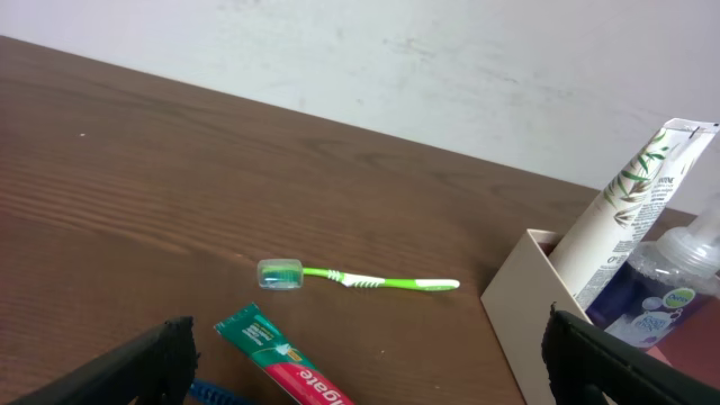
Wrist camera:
<question>With the gripper at the image centre, which of its sides is more likely to bump the red-green toothpaste tube, right or left?</question>
<answer>left</answer>
<question>If I push the red-green toothpaste tube from its right side, will it move away from the centre or toward the centre of the photo?</question>
<answer>away from the centre</answer>
